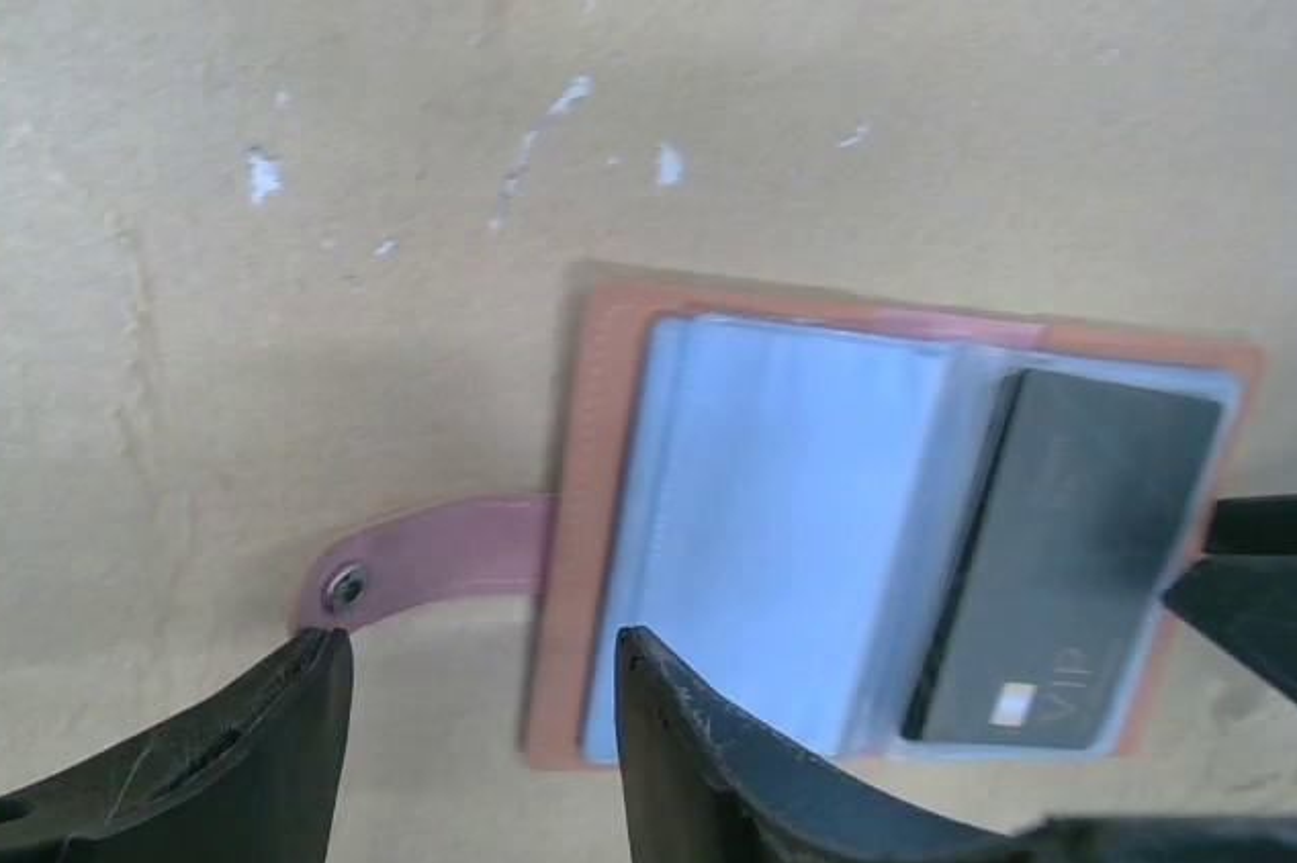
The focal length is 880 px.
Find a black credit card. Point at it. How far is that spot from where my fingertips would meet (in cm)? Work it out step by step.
Where the fingertips would meet: pixel (480, 648), depth ≈ 14.8 cm
Black credit card: pixel (1101, 444), depth ≈ 19.1 cm
Ahead = object depth − fingertip depth = 19.1 − 14.8 = 4.3 cm
Right of the fingertips ≈ 13.3 cm
Down from the fingertips ≈ -3.7 cm
Distance = √(ahead² + right² + down²) = √(4.3² + 13.3² + (-3.7)²) = 14.5 cm
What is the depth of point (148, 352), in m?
0.150
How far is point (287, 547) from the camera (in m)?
0.166
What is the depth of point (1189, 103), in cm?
17.6
